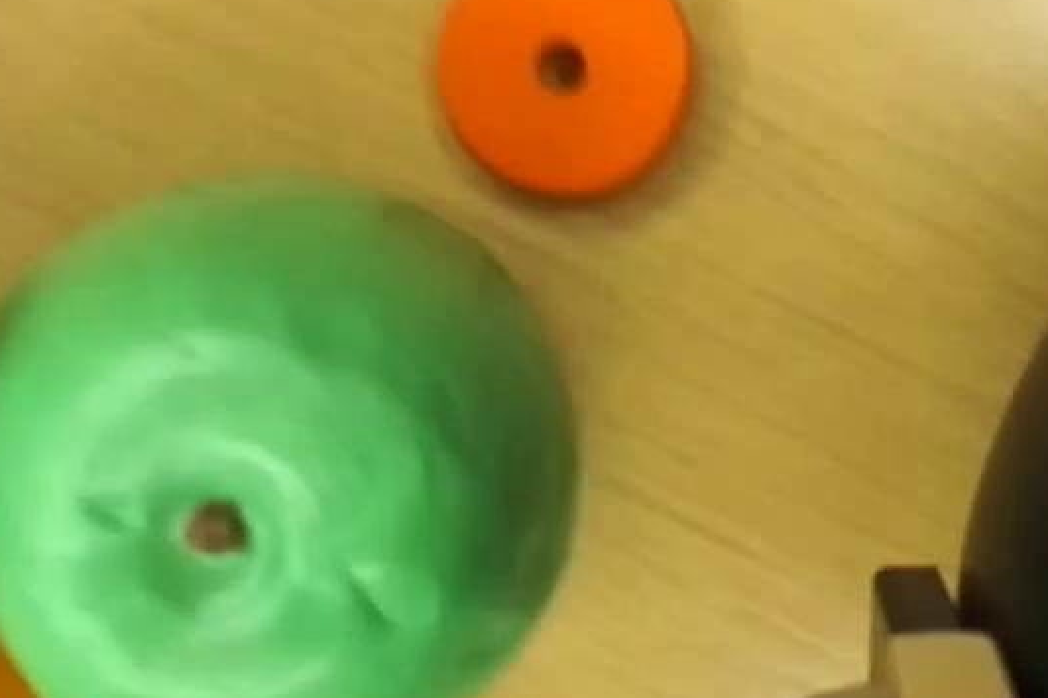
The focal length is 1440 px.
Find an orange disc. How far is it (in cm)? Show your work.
Position in the image: (563, 52)
Endpoints: (437, 65), (691, 65)
Apparent size = 691 - 437 = 254 px
Physical size ~ 3.7 cm
Distance from the camera = focal length * physical size / apparent size = 1440 * 3.7 / 254 = 21.0 cm
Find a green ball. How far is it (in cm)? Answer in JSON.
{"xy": [266, 431], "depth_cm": 15.8}
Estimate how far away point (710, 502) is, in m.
0.232
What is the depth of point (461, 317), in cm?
16.9
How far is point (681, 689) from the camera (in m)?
0.238
